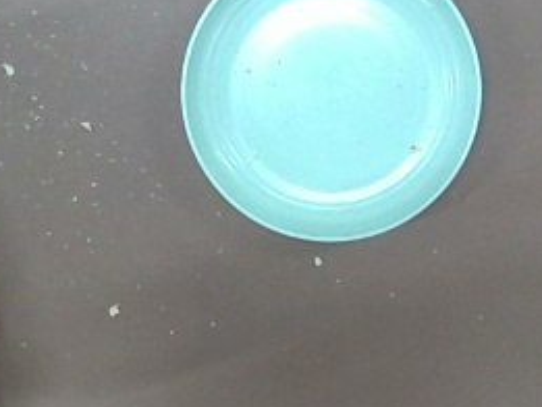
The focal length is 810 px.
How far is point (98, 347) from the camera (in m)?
0.582
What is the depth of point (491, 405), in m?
0.585
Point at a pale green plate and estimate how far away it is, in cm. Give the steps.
Position in the image: (331, 92)
Endpoints: (179, 91), (482, 91)
Apparent size = 482 - 179 = 303 px
Physical size ~ 20.1 cm
Distance = focal length * physical size / apparent size = 810 * 20.1 / 303 = 53.7 cm
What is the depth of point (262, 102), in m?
0.551
